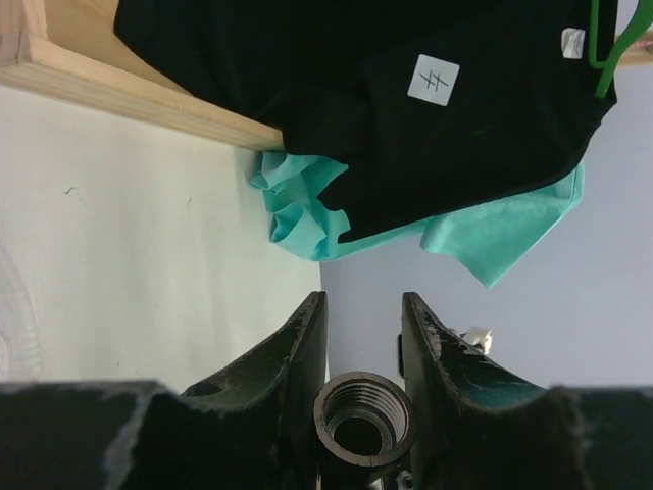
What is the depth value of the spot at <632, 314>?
About 67.5 cm
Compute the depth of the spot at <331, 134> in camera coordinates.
About 54.2 cm
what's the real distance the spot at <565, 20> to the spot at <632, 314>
About 48.6 cm
